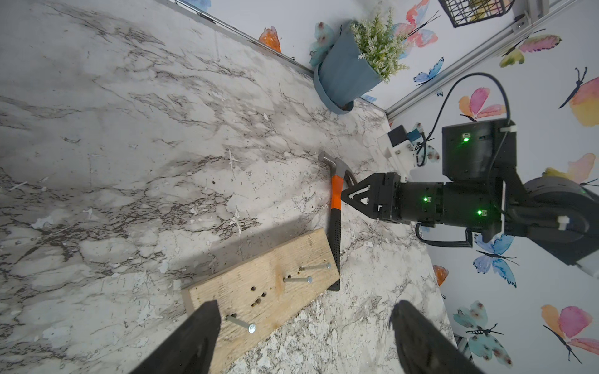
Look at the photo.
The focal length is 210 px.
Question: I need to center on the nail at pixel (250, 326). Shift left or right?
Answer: Left.

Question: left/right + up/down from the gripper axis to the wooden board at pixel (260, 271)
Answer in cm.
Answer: Left 5.0cm, then down 10.9cm.

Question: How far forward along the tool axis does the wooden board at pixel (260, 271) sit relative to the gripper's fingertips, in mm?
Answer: 123mm.

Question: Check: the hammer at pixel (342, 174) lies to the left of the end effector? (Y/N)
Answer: N.

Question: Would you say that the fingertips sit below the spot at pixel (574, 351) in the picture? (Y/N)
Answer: N.

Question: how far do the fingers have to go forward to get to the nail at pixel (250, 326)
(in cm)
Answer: 5.1cm.

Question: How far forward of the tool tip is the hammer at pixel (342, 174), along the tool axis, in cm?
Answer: 35.1cm.

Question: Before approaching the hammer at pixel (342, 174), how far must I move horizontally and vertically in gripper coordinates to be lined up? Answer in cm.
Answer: Right 8.5cm, then down 8.6cm.

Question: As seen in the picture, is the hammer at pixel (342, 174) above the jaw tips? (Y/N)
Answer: Y.

